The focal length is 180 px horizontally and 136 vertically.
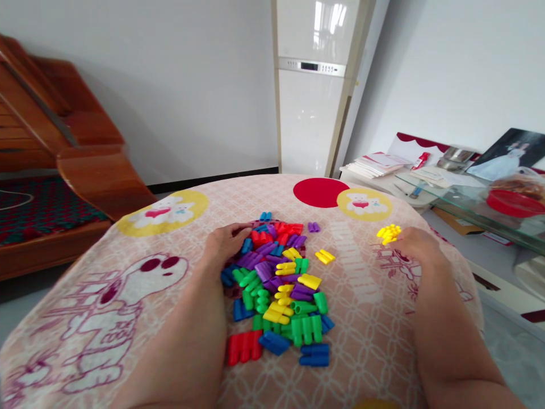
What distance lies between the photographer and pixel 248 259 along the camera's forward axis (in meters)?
0.383

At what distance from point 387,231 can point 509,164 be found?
2.935 ft

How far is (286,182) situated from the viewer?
0.696 metres

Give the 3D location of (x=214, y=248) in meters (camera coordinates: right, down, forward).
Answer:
(-0.100, 0.108, 0.374)

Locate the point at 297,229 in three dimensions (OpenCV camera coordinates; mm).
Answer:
(64, 83, 448)

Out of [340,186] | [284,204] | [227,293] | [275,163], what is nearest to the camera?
[227,293]

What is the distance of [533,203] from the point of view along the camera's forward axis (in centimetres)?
38.1

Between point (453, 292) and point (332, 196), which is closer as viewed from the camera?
point (453, 292)

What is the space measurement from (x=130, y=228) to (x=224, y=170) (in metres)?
1.065

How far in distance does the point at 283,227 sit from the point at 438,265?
0.324 m

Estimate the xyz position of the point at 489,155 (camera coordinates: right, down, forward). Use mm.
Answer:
(1051, -331, 622)

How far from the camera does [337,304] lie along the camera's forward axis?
0.299 metres

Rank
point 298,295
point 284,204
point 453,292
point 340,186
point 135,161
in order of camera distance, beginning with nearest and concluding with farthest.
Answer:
point 453,292
point 298,295
point 284,204
point 340,186
point 135,161

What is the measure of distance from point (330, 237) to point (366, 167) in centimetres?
69.3

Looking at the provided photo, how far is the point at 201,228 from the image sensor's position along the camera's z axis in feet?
1.699

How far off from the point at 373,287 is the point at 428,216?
3.167 ft

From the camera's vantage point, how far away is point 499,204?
0.437 m

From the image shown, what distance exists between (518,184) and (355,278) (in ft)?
2.775

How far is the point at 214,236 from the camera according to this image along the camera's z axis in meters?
0.396

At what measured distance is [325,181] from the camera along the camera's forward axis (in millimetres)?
700

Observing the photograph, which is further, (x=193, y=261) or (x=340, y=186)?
(x=340, y=186)

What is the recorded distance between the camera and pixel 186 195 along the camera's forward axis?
0.648 meters

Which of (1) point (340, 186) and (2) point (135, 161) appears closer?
(1) point (340, 186)
